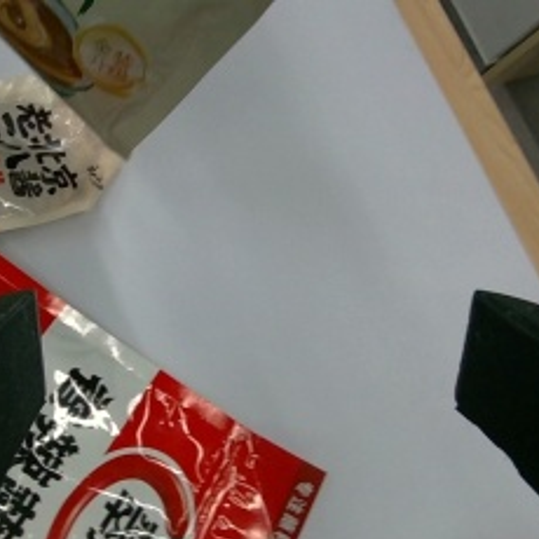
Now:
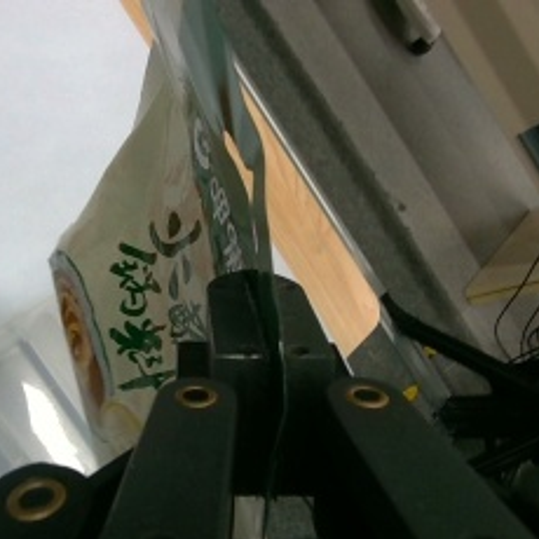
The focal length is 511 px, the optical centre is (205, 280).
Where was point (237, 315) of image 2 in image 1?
on the gripper
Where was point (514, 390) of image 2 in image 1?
out of view
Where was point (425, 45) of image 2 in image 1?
out of view
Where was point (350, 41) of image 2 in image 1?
out of view
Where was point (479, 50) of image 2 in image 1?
out of view
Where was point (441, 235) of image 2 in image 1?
out of view
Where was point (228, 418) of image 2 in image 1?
on the gripper
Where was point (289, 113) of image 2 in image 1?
hidden
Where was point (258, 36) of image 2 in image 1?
hidden
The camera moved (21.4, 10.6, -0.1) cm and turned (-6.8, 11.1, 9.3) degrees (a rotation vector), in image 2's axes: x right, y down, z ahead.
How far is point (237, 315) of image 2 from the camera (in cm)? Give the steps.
Same point in image 1: it moves with the camera, so can't triangulate
Depth ≈ 9.1 cm
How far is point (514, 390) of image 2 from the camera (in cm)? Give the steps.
Same point in image 1: out of view, so can't triangulate
Depth ≈ 112.9 cm
